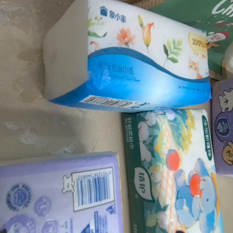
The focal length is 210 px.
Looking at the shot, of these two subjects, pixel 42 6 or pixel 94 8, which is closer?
pixel 94 8

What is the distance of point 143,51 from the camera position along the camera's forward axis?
6.04 inches

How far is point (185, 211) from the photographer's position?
20.6 cm

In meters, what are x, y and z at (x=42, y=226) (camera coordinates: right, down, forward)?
(-0.046, 0.063, 0.125)

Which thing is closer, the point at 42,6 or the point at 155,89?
the point at 155,89

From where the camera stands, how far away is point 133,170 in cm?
22.7

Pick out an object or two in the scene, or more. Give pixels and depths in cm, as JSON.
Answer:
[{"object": "lavender pack", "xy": [49, 193], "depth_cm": 13.0}]

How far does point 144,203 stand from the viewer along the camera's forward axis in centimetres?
21.3

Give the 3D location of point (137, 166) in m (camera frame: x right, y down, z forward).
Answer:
(0.020, 0.049, 0.222)

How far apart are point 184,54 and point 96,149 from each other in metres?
0.119

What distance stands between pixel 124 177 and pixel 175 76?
12.0 centimetres

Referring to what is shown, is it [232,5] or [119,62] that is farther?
[232,5]

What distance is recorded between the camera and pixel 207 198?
0.732ft

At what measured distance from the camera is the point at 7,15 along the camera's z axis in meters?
0.178

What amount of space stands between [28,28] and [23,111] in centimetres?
7.6

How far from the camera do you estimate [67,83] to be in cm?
15.0

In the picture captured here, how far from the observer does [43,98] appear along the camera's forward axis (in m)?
0.189

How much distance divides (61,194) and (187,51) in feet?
0.481
